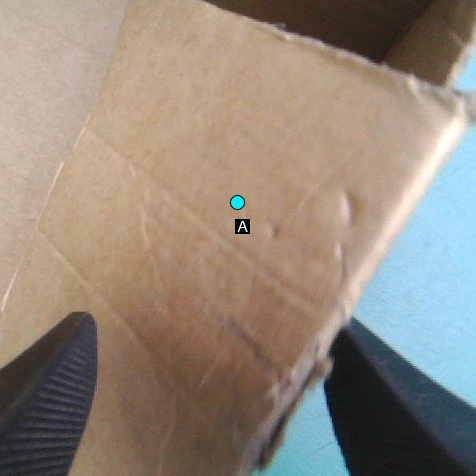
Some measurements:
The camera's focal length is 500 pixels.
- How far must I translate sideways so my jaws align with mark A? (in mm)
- Right by 7 mm
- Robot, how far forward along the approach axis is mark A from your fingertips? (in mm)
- 16 mm
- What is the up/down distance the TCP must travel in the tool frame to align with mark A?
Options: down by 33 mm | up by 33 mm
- up by 33 mm
